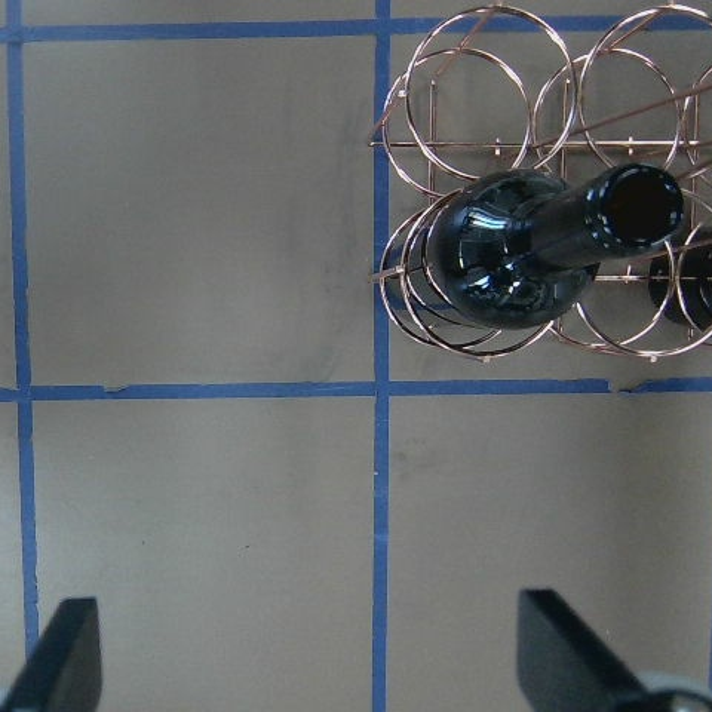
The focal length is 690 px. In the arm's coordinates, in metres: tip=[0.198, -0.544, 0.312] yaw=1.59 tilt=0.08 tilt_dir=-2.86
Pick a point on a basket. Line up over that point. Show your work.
Basket: pixel (472, 82)
Where the gripper would land: (281, 432)
Error right in the picture ≈ 0.128 m
Error up in the picture ≈ 0.231 m
Picture right, in the arm's axes = (cos(yaw), sin(yaw)) = (cos(1.59), sin(1.59)) = (-0.019, 1.000)
Picture up, in the arm's axes = (-sin(yaw), cos(yaw)) = (-1.000, -0.019)
Move = error right × picture right + error up × picture up = 0.128 × (-0.019, 1.000) + 0.231 × (-1.000, -0.019) = (-0.233, 0.124) m
New position = tip + move = (0.198, -0.544) + (-0.233, 0.124) = (-0.035, -0.420) m
Length of the move = √((-0.233)² + 0.124²) = 0.264 m
Lined up to begin with (within 0.02 m)? 0.264 ≥ 0.02, so no
